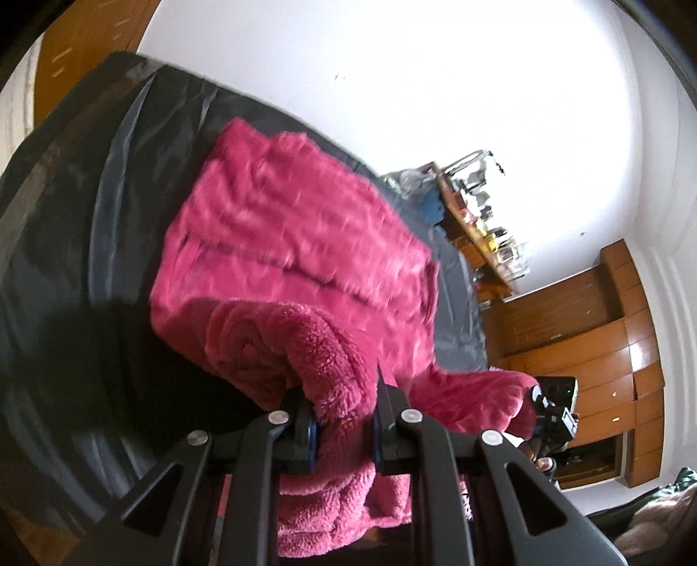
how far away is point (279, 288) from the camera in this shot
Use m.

0.30 metres

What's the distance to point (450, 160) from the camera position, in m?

1.72 metres

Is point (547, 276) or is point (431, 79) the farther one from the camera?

point (547, 276)

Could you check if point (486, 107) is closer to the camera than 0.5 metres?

no

